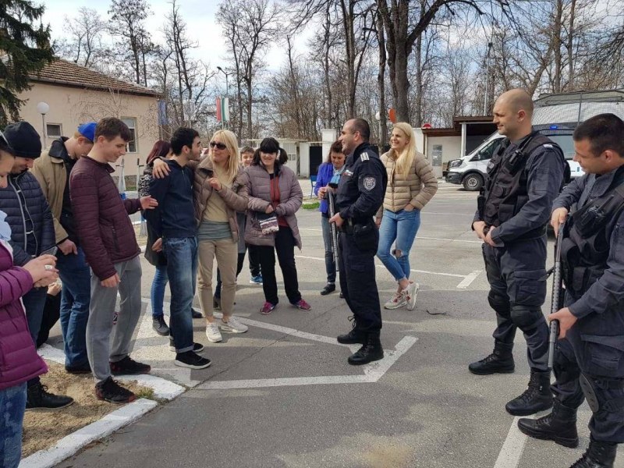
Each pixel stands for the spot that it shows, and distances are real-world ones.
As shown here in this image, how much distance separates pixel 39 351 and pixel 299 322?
2.47 meters

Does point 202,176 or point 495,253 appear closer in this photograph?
point 495,253

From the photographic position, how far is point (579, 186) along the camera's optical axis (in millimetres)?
2848

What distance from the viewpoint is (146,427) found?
2.98 m

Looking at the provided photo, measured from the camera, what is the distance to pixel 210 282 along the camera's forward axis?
4.38 metres

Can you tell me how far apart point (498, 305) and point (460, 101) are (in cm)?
4930

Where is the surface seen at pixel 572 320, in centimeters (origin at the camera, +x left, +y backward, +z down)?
(-135, -235, 45)

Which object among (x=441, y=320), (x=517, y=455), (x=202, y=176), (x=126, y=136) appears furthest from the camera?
(x=441, y=320)

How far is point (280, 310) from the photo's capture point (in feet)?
17.5

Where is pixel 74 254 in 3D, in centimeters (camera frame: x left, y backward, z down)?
(182, -348, 16)

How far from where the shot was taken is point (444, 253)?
321 inches

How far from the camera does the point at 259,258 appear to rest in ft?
16.8

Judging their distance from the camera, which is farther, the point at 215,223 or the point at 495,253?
the point at 215,223

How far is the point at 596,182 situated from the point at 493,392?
172 cm

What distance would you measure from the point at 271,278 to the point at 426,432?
2.73 meters

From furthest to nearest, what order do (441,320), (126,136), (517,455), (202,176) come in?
(441,320) > (202,176) > (126,136) > (517,455)

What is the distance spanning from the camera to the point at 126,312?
139 inches

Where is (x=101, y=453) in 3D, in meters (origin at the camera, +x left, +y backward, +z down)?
(1.26, -2.70, 1.31)

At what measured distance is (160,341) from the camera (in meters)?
4.45

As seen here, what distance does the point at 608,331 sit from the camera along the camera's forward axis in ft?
7.69

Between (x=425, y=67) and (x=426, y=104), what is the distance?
10974 mm

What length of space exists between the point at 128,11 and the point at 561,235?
1519 inches

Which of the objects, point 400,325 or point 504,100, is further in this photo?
point 400,325
